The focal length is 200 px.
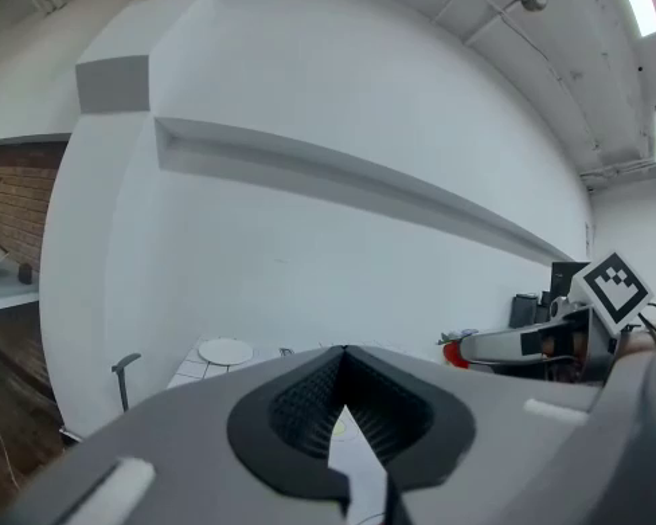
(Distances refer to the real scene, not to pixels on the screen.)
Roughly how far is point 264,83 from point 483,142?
1248 mm

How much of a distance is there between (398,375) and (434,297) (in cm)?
107.4

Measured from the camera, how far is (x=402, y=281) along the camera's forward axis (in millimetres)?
935

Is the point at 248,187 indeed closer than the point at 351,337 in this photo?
Yes

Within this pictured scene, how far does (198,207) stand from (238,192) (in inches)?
6.64

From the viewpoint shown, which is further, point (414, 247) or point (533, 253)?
point (533, 253)

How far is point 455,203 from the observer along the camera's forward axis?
0.935m

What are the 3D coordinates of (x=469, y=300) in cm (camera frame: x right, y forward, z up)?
(86.1, 106.4, -24.3)

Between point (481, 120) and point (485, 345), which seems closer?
point (485, 345)

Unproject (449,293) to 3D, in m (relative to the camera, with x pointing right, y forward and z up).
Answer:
(0.678, 1.017, -0.182)

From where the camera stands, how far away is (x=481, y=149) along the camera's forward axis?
2.991 feet

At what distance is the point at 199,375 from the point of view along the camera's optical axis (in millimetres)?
403

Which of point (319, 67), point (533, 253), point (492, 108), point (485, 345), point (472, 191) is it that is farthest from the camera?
point (533, 253)

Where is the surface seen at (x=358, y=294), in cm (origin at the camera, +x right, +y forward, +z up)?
(13.1, 87.9, -14.3)

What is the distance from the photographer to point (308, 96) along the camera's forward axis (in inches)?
25.58

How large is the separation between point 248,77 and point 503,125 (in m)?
1.723

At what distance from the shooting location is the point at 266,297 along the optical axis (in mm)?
787

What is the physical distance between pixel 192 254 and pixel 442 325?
1.254 meters

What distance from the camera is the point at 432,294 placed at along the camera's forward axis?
0.983 m

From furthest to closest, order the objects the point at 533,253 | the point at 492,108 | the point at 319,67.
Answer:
the point at 533,253
the point at 492,108
the point at 319,67

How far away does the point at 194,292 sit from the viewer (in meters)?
0.718

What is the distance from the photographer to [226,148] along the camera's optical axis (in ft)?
2.388

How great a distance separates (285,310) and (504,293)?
149.9 cm
